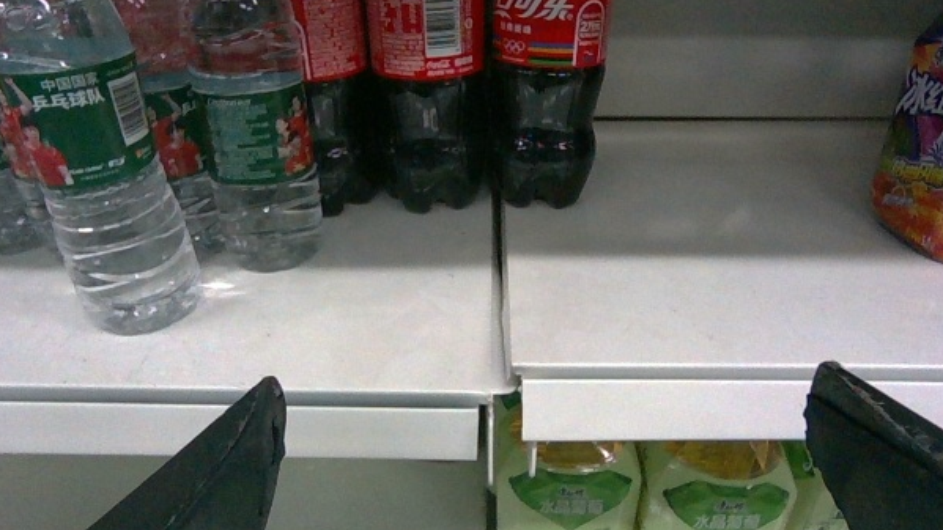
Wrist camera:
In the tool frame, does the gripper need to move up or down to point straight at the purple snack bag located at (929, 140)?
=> down
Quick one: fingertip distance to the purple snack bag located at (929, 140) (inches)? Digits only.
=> 15.6
